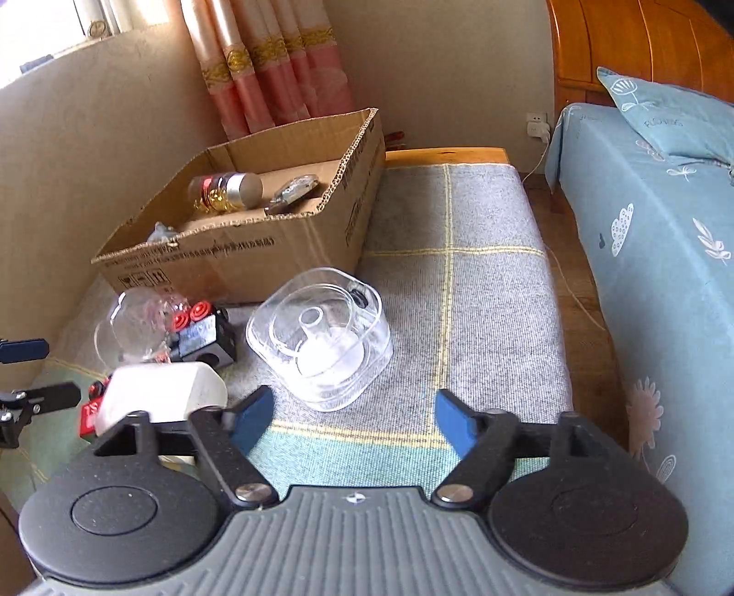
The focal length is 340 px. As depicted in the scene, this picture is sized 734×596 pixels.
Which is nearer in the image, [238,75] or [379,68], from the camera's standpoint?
[238,75]

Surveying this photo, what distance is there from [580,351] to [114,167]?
3.395ft

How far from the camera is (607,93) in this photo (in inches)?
26.98

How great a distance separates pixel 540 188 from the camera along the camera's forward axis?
1.174 meters

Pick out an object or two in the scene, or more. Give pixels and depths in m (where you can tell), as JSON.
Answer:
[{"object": "white rounded lid", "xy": [160, 394], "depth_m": 0.180}, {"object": "blue sheet", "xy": [651, 239]}, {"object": "brown cardboard box", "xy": [239, 247], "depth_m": 0.223}, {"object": "silver cap", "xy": [229, 190], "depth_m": 0.336}, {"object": "clear square plastic tub", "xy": [320, 339]}]

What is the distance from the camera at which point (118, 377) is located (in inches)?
7.72

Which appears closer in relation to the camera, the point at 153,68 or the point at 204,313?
the point at 204,313

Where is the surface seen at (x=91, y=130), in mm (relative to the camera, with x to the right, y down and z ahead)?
(-423, -296, 365)

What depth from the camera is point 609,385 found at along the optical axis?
60.7cm

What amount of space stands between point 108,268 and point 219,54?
53.5cm

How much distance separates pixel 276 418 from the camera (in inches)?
7.89

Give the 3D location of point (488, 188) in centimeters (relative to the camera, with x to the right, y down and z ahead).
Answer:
(13.6, -12.9, 31.3)

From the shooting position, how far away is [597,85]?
2.245 feet

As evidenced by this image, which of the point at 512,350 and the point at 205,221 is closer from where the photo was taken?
the point at 512,350

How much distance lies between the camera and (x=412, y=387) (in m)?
0.195

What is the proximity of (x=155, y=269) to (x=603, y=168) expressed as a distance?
88.6 cm

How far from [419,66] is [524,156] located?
0.541 metres

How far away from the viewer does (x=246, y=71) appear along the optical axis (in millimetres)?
531
